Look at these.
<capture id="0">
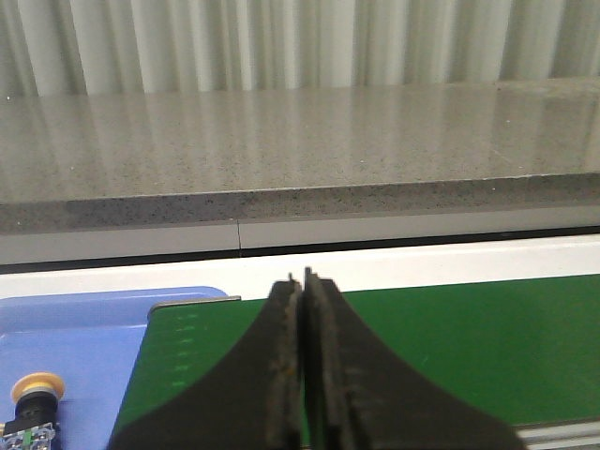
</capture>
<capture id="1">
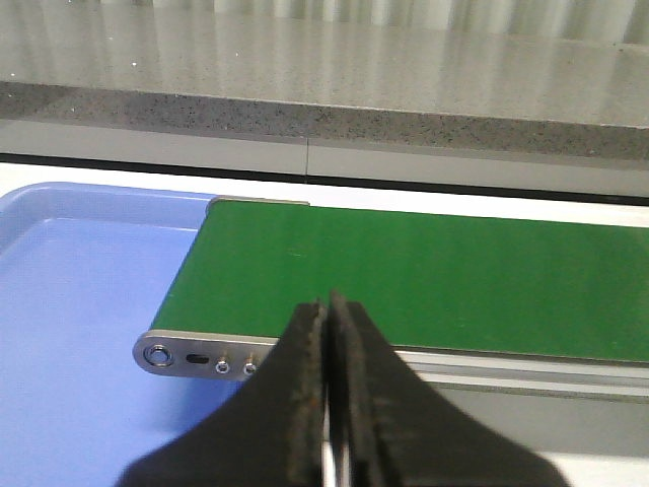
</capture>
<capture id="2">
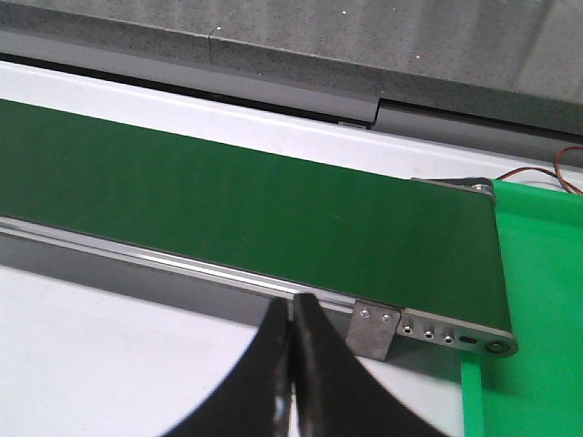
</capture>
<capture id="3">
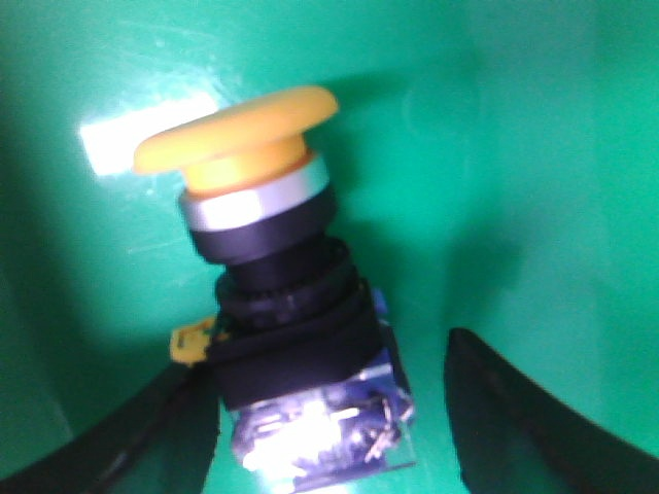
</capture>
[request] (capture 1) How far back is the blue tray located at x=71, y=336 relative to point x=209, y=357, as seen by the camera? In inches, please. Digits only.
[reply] 3.5
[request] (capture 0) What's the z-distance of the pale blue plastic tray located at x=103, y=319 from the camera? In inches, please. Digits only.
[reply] 18.6
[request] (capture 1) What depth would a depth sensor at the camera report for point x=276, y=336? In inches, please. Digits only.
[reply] 10.3
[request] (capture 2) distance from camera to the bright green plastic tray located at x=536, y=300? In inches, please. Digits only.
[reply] 16.4
